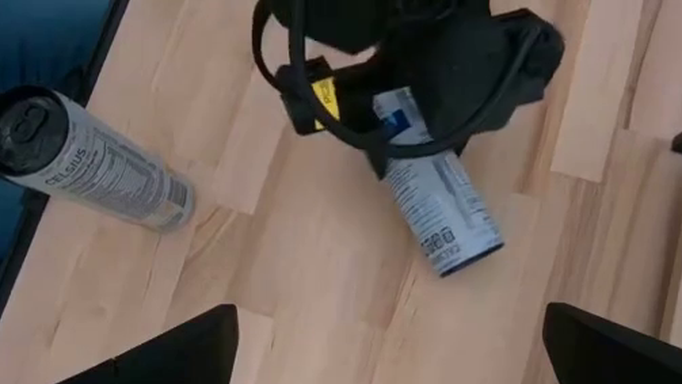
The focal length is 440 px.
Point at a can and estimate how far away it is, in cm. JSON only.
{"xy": [57, 152], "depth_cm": 24.2}
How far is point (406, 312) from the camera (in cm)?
35.8
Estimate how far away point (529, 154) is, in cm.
37.1
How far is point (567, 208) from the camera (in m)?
0.360
